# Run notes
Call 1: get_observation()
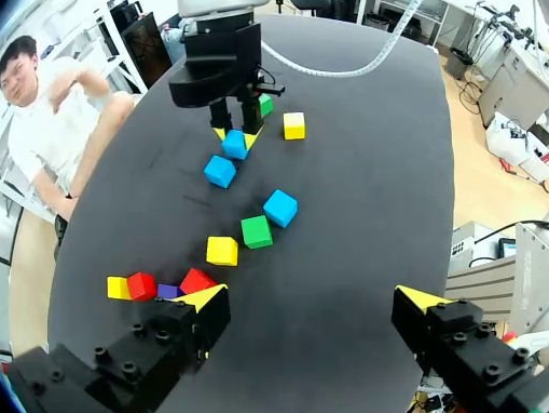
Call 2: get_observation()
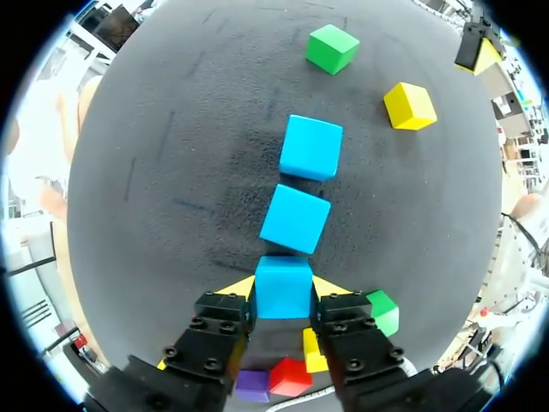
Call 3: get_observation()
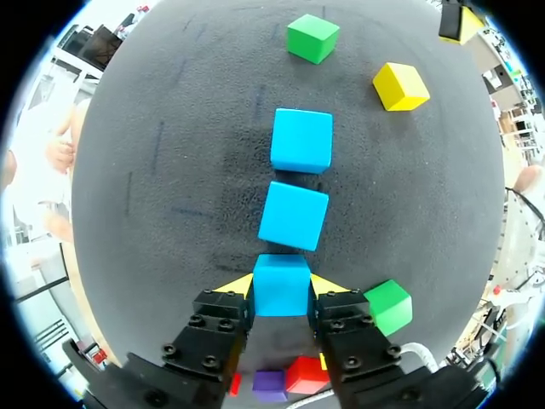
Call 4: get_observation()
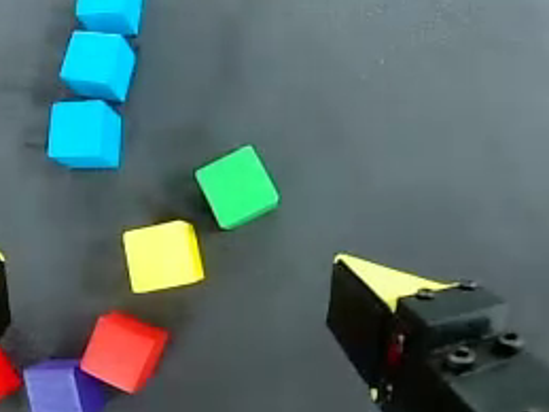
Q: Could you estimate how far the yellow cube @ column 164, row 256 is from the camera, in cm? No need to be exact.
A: 20 cm
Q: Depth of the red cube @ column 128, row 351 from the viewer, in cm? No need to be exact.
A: 20 cm
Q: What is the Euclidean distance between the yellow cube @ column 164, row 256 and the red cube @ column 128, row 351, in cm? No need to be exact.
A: 5 cm
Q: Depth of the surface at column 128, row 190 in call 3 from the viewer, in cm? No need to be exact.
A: 12 cm
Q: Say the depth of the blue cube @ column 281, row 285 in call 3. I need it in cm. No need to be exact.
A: 9 cm
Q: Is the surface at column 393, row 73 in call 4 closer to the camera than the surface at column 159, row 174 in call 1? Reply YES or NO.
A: YES
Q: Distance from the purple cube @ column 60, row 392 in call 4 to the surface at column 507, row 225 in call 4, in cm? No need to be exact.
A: 25 cm
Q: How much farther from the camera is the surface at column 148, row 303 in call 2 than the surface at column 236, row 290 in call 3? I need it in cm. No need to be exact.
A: 4 cm
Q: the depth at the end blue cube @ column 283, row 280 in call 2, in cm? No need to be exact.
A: 9 cm
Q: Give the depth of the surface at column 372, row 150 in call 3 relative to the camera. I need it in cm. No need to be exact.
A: 11 cm
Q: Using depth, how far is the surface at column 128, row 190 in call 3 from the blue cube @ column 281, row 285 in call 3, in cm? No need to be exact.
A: 16 cm
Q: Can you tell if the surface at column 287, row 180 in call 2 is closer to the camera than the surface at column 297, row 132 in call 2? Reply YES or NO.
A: NO
